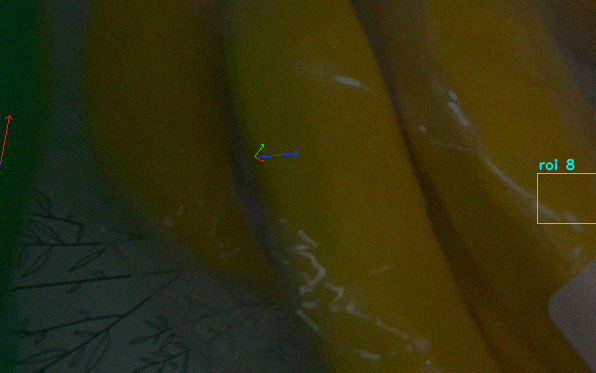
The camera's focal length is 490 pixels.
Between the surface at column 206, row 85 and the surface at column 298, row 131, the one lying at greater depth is the surface at column 206, row 85.
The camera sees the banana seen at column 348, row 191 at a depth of 9.8 cm.
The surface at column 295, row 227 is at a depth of 10.1 cm.
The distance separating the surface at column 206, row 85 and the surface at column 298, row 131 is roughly 3.4 cm.
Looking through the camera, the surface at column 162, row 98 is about 12.9 cm away.
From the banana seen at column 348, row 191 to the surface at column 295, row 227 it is 1.2 cm.
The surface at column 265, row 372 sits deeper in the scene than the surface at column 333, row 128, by 2.9 cm.
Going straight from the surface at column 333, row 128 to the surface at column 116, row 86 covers 5.5 cm.
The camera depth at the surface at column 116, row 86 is 13.2 cm.
